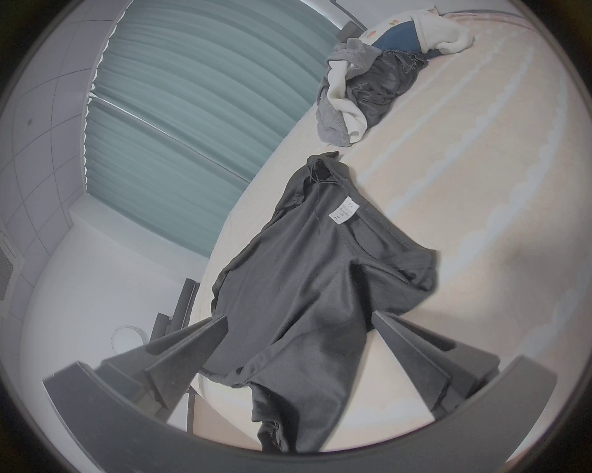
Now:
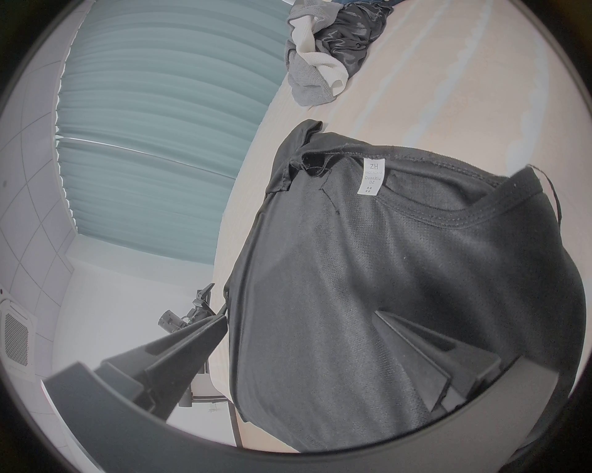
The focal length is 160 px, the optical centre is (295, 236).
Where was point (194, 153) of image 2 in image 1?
[216, 148]
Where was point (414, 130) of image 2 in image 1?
[398, 201]
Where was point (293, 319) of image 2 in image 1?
[270, 325]
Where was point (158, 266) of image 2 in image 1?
[154, 246]
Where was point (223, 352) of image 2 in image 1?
hidden
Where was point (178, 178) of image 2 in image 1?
[196, 168]
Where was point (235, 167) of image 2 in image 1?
[252, 171]
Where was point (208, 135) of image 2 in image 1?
[233, 136]
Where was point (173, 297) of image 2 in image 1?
[161, 280]
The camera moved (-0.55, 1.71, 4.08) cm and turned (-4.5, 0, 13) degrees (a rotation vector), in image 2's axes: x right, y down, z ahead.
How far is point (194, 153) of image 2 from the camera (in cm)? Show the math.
In image 1: (216, 148)
Lens distortion: too large to triangulate
Depth by eye: about 126.6 cm
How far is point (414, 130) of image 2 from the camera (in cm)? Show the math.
In image 1: (398, 201)
Lens distortion: too large to triangulate
Depth by eye: about 9.2 cm
